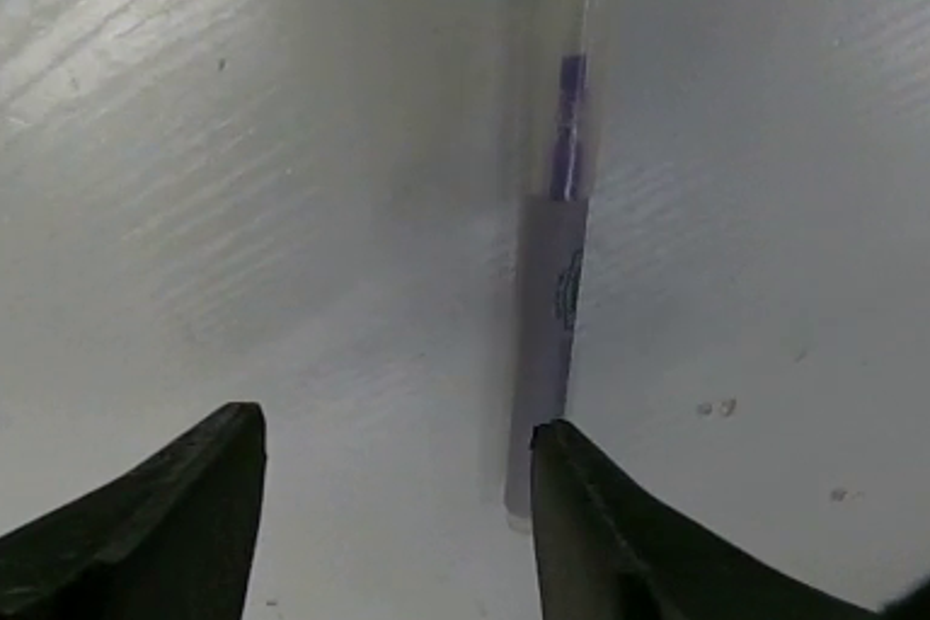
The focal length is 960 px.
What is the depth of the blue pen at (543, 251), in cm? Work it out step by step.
Physical size ≈ 1.2 cm
Edges: (519, 250), (581, 254)
Size in the image = √((581 − 519)² + (254 − 250)²) = 62 px
Distance = focal length × physical size / size in the image = 960 × 1.2 / 62 = 18.6 cm
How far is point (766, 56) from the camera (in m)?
0.173
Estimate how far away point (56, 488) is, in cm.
21.8
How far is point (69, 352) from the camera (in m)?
0.201
